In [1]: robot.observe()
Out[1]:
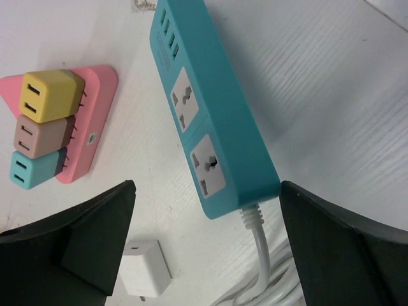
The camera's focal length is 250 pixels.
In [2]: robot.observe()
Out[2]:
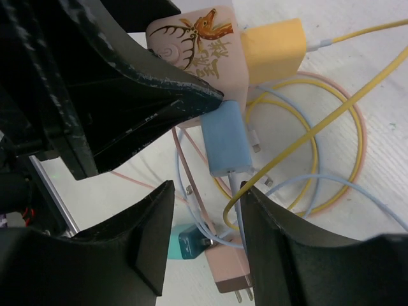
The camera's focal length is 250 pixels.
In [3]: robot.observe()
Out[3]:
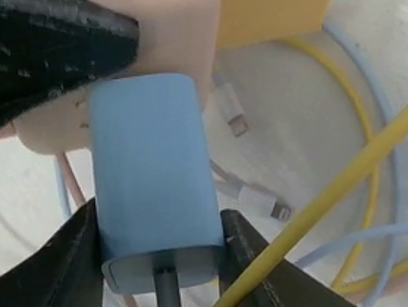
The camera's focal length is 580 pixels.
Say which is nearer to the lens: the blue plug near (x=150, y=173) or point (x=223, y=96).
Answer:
That's the blue plug near (x=150, y=173).
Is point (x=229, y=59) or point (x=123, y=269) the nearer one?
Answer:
Point (x=123, y=269), it seems.
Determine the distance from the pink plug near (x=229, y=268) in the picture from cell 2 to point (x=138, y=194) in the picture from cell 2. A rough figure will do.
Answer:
About 15 centimeters.
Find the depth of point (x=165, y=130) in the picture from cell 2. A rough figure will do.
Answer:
Depth: 13 centimeters.
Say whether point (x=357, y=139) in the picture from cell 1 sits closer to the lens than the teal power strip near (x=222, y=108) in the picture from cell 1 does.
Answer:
No.
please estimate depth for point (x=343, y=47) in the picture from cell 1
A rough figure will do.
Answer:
Roughly 18 centimeters from the viewpoint.
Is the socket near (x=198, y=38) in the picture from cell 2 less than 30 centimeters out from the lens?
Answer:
Yes.
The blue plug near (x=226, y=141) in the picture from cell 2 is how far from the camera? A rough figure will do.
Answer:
About 15 centimeters.
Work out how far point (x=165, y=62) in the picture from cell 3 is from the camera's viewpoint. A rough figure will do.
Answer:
Estimated at 14 centimeters.
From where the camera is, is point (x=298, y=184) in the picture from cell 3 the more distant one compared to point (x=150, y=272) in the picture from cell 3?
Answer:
Yes.
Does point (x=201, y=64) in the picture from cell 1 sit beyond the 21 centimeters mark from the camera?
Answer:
No.
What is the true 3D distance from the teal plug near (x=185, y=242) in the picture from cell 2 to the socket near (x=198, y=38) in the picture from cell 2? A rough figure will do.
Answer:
18 centimeters
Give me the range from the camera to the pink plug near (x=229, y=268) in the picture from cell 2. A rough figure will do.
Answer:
Its depth is about 24 centimeters.
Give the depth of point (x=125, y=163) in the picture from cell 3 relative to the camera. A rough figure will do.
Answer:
It's roughly 13 centimeters from the lens.
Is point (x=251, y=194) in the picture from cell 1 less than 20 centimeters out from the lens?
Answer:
Yes.
